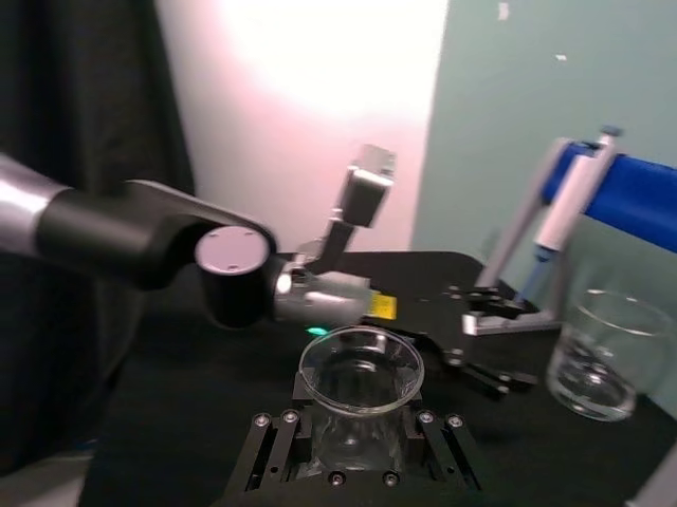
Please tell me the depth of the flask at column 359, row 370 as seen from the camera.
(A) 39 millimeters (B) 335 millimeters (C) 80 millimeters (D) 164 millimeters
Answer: (D) 164 millimeters
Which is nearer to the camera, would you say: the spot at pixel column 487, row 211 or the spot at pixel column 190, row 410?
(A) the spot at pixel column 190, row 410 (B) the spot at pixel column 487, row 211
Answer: (A) the spot at pixel column 190, row 410
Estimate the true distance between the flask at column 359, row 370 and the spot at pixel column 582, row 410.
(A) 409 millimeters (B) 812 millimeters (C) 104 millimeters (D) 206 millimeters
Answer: (A) 409 millimeters
